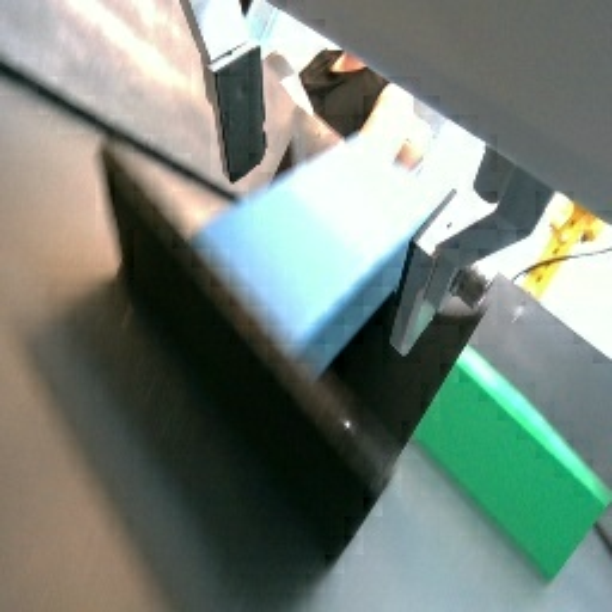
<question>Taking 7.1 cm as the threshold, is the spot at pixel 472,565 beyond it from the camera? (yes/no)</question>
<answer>Yes</answer>
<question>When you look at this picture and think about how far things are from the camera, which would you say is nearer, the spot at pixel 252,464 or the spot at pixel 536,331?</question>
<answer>The spot at pixel 252,464</answer>
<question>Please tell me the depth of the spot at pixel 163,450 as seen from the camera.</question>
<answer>10.1 cm</answer>
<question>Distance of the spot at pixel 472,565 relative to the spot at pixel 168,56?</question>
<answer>40.8 cm</answer>
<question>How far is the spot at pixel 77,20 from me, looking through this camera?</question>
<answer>28.3 cm</answer>
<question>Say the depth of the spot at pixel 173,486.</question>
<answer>9.4 cm</answer>
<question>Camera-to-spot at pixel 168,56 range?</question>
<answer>37.7 cm</answer>
